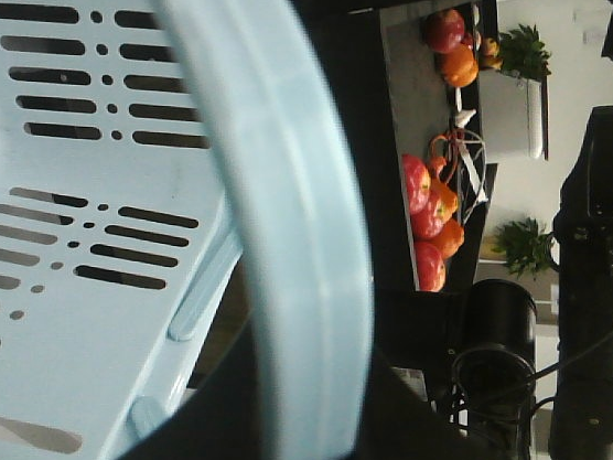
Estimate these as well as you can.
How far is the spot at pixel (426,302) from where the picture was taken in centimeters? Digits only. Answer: 50.5
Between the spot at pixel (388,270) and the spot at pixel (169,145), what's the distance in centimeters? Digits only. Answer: 61.3
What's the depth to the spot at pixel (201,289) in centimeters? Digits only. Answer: 27.1
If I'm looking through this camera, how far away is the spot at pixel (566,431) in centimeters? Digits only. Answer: 39.6
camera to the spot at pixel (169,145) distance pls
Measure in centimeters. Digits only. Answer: 31.2
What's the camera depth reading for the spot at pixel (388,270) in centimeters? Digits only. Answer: 87.6
